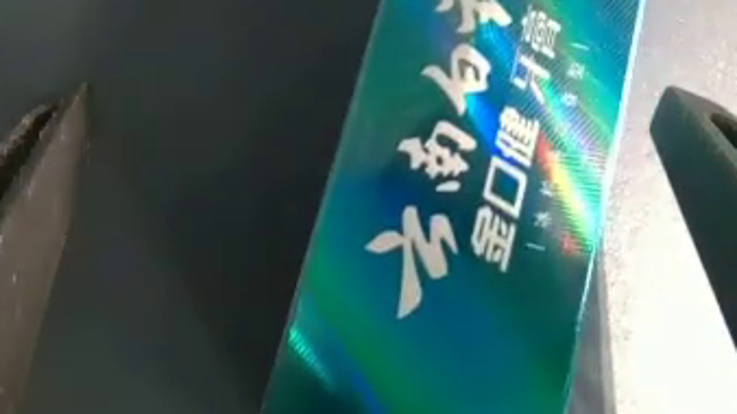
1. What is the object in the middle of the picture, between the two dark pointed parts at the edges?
It is a shiny carton of toothpaste with Chinese writing on it.
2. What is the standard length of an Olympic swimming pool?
50 metres
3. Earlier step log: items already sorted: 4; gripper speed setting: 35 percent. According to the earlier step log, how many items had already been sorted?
4 items
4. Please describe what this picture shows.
A shiny blue-green toothpaste box with white Chinese characters lies at a tilt between two dark gripper fingers, with a dark surface to the left and a bright grey surface to the right.
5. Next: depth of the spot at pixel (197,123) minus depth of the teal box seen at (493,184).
approximately 52 millimetres
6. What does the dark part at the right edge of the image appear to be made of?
It appears to be made of dark plastic or a similar hard material.
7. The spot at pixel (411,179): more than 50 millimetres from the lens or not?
yes
